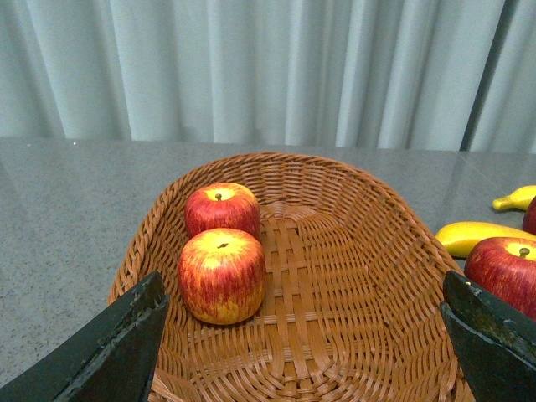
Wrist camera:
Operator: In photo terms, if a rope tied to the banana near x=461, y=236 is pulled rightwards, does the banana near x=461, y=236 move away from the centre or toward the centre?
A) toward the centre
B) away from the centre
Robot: B) away from the centre
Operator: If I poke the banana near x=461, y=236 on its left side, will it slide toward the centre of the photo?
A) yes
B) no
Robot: B) no
